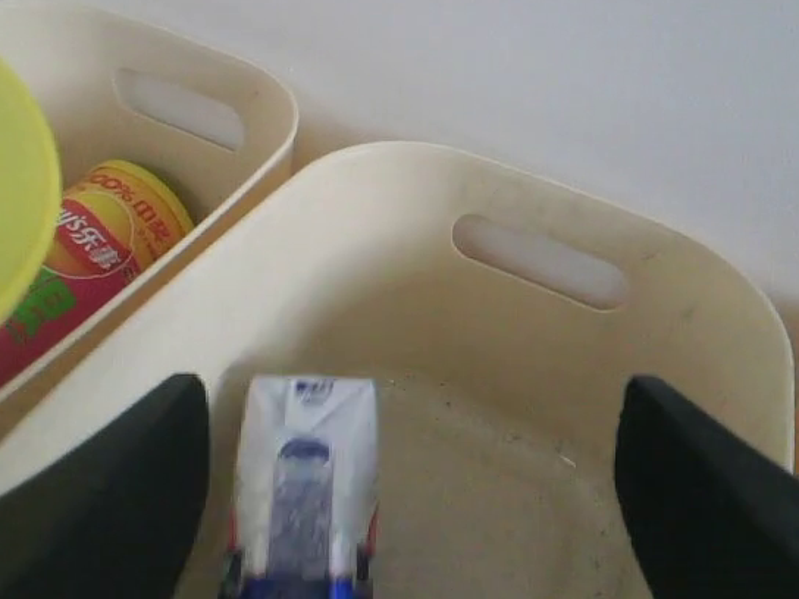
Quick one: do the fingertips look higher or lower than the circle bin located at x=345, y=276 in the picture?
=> lower
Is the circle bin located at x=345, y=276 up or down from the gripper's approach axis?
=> down
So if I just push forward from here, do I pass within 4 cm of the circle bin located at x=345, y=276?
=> no
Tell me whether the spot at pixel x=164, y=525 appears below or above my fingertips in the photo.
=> below
